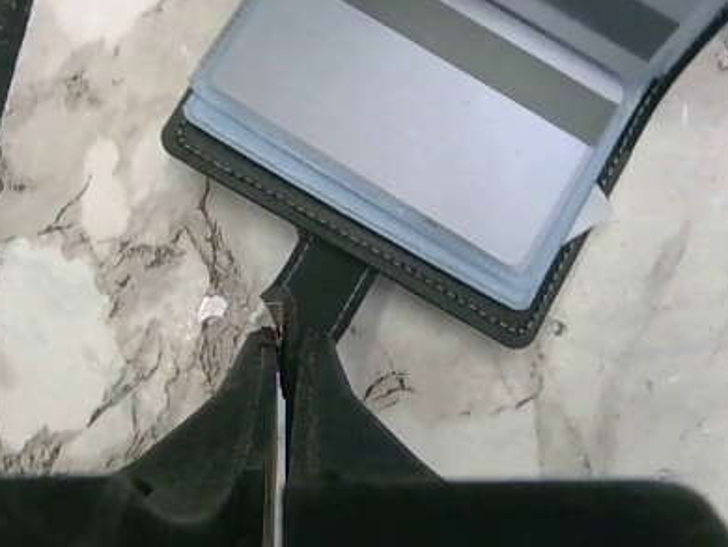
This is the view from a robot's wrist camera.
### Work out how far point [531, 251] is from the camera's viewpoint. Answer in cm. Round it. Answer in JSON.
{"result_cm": 17}

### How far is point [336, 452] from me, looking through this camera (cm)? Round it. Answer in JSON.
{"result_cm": 9}

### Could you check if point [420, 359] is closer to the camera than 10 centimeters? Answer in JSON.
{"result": false}

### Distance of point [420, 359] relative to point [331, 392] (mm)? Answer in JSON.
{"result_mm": 87}

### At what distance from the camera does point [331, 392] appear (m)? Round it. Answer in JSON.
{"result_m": 0.11}

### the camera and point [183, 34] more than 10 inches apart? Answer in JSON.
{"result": false}

